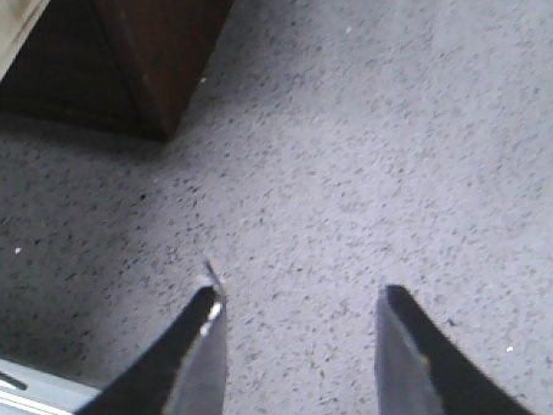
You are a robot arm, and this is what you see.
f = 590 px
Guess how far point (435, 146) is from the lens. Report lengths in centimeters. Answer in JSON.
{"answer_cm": 31.6}

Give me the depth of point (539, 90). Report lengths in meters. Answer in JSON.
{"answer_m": 0.328}

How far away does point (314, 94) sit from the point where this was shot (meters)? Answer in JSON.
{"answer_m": 0.338}

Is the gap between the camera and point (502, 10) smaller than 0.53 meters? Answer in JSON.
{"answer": true}

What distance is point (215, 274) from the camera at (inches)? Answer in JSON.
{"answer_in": 11.4}

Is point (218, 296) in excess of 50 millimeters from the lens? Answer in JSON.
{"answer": true}

